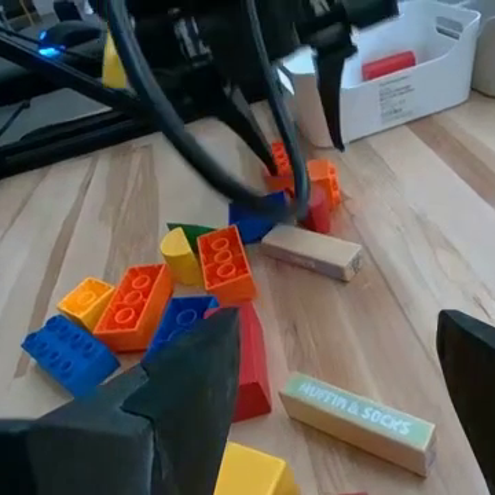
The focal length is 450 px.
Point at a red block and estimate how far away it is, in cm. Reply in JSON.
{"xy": [253, 391], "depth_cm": 22.8}
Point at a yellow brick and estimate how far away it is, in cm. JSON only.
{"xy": [81, 307], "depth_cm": 31.0}
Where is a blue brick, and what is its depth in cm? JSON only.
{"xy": [69, 352], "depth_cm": 27.8}
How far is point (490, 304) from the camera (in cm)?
26.5
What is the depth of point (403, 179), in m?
0.385
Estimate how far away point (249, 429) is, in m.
0.236
